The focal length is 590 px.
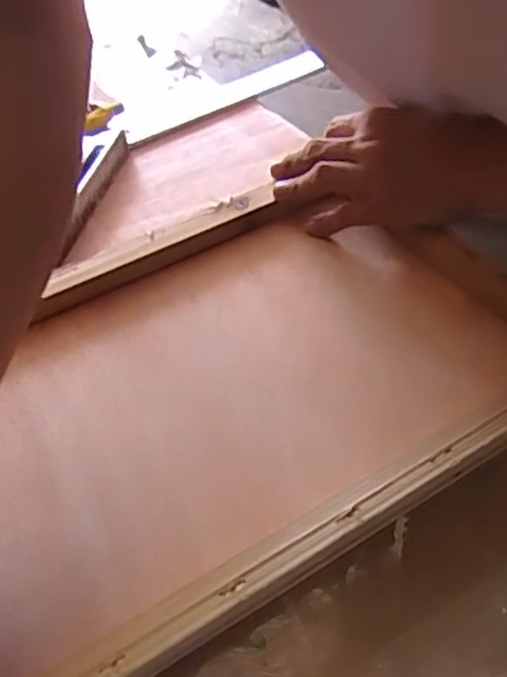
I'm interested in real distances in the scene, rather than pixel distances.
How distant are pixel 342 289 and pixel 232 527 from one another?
20.2 cm

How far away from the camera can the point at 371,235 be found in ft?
1.54

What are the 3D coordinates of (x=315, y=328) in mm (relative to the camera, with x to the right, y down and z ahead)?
(45, -1, 415)

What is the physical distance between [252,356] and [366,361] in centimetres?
7.5

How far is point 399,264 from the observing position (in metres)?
0.45

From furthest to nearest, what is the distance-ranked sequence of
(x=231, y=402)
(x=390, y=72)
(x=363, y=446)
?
(x=390, y=72) > (x=231, y=402) > (x=363, y=446)

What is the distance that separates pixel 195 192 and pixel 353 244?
0.15 metres

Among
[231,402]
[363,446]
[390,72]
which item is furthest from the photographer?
[390,72]

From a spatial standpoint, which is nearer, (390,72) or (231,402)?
(231,402)

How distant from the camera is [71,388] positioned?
39.7cm

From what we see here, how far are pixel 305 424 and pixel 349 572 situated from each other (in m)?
0.10

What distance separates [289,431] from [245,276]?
144 millimetres

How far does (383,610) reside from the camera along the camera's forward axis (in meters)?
0.26

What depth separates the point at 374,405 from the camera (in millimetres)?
354

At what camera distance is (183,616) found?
254 mm

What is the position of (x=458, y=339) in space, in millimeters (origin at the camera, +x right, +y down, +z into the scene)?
(137, 4, 388)

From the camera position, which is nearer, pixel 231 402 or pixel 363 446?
pixel 363 446

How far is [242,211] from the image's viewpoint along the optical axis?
0.50 metres

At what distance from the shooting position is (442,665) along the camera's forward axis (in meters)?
0.24

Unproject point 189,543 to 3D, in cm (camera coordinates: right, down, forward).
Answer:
(-3.4, 11.0, 30.0)

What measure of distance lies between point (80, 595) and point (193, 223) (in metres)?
0.29

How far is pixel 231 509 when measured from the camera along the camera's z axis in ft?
1.03
